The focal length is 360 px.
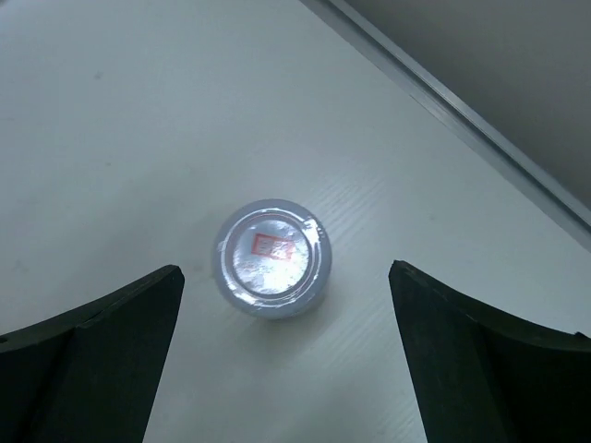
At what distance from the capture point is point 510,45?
0.269 metres

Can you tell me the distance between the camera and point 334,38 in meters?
0.327

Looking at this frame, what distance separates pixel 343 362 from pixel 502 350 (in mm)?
204

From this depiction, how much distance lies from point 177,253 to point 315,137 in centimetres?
14.5

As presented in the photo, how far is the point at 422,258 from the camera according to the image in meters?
0.272

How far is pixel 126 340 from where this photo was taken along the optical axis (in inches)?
4.02

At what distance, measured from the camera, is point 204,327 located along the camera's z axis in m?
0.268

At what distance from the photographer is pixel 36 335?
7.9 centimetres

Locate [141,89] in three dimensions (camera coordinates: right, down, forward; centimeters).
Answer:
(-13.9, -12.1, 32.2)

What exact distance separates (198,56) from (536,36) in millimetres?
270

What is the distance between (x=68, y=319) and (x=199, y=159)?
0.227 meters

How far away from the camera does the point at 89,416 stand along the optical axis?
3.30 inches

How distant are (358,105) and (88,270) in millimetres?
258

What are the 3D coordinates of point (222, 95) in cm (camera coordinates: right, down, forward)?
(-6.5, -11.3, 31.6)

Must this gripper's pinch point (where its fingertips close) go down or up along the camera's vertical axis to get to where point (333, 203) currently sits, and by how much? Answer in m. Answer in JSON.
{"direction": "up", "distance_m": 0.036}

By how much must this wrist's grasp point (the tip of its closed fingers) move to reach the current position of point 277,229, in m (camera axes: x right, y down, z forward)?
(-0.005, -0.017, 0.034)

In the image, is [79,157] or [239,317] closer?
[239,317]

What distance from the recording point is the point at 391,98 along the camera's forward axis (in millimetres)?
309

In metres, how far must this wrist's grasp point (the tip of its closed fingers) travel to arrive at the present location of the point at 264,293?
0.034

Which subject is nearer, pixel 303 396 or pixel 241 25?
pixel 303 396

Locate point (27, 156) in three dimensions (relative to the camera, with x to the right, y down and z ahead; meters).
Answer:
(-0.234, -0.059, 0.311)

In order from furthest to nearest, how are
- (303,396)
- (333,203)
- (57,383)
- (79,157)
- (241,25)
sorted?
1. (241,25)
2. (79,157)
3. (333,203)
4. (303,396)
5. (57,383)

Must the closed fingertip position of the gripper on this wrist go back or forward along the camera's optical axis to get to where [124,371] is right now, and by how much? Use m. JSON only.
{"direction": "back", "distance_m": 0.049}

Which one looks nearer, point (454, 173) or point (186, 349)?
point (186, 349)

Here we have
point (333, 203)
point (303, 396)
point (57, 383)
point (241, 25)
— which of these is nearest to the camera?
point (57, 383)

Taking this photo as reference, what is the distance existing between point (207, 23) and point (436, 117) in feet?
0.747

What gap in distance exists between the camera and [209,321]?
268mm
